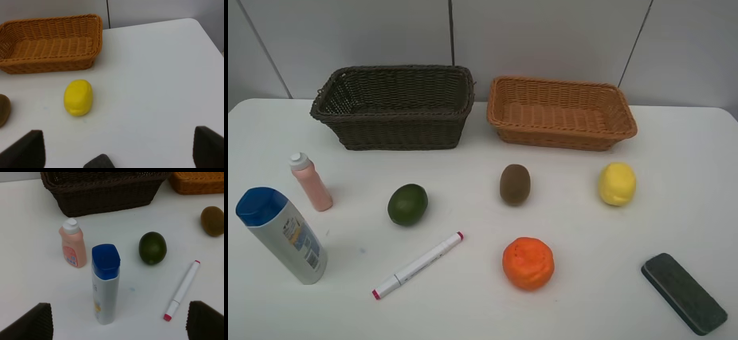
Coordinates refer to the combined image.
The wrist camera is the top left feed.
| the lemon located at (78, 97) observed depth | 420 mm. |
| the lemon located at (78, 97) left-right relation to gripper | Left. |
